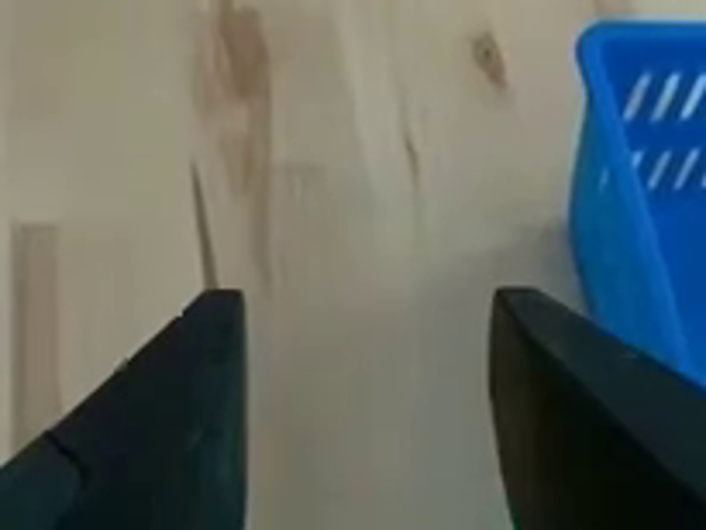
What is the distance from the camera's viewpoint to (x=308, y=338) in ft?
0.84

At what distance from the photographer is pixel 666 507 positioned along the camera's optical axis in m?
0.08

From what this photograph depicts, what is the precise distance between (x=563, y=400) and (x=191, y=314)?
34 mm

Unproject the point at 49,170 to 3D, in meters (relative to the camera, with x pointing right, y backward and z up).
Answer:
(-0.073, -0.267, 0.023)

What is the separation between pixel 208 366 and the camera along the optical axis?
0.295ft

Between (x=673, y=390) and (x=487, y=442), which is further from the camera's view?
(x=487, y=442)

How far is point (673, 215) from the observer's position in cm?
28.5

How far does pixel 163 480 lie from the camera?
0.234 feet

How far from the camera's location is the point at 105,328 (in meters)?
0.25

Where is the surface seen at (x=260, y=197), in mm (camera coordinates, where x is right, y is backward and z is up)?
(-23, -272, 17)

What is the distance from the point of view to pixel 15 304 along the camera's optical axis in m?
0.25

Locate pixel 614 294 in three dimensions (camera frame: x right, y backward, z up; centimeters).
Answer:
(5.5, -24.2, -0.6)

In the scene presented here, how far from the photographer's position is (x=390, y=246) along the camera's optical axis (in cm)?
27.1

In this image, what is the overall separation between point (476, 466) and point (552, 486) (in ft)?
0.48

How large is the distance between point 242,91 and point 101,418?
0.21 m

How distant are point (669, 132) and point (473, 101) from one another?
2.12 inches

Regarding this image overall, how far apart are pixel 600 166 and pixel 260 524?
0.10 metres

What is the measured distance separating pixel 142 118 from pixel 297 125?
3.9 centimetres

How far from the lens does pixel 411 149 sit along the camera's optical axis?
0.28 m
